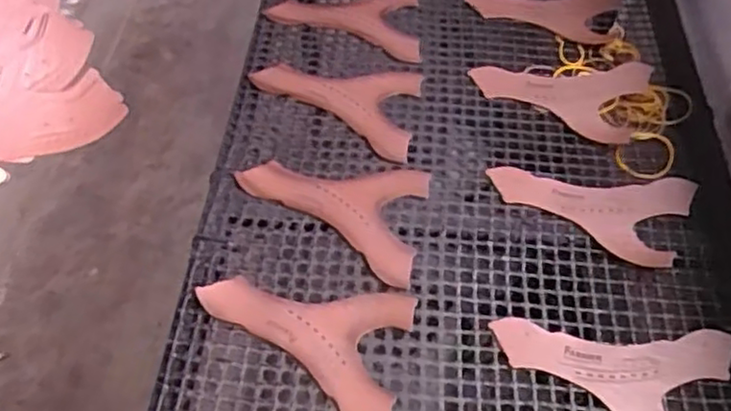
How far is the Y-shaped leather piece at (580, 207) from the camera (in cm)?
76.9
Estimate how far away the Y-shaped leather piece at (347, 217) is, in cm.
75.8
